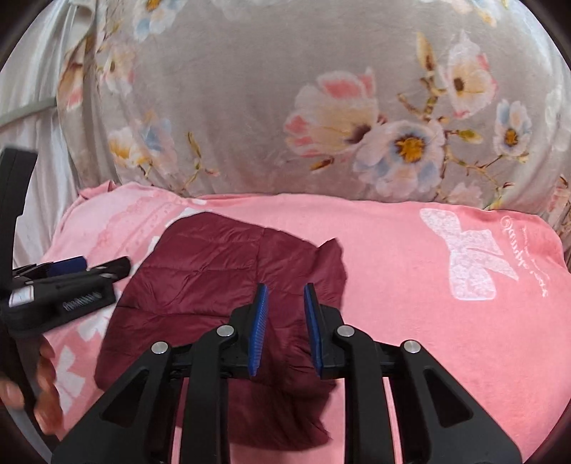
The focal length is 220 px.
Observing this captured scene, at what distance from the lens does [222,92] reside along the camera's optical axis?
345mm

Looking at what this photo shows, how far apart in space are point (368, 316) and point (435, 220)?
12.44 inches

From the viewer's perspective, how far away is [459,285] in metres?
0.26

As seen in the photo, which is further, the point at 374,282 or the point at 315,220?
the point at 315,220

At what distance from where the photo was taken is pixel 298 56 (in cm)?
28.1

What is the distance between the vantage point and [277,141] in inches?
15.88

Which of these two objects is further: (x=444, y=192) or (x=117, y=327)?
(x=444, y=192)

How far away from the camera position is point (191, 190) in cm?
54.8

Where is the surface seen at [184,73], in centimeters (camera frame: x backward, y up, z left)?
(-31.8, 31.2, 20.2)

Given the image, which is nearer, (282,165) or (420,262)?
(420,262)

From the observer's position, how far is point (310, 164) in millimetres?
435

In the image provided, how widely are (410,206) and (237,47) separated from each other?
0.49 metres

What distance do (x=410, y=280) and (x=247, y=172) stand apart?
38.8 cm

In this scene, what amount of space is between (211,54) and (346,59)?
0.796 feet

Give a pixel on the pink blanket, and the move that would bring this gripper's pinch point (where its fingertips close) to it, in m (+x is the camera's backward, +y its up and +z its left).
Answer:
(393,286), offset (-0.153, -0.043, -0.153)

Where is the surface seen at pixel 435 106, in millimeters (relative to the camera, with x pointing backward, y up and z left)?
(-296, 239, -288)

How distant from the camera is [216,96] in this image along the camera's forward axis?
35.1cm

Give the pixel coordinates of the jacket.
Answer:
(214, 286)

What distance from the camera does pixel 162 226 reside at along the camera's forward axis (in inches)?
17.30
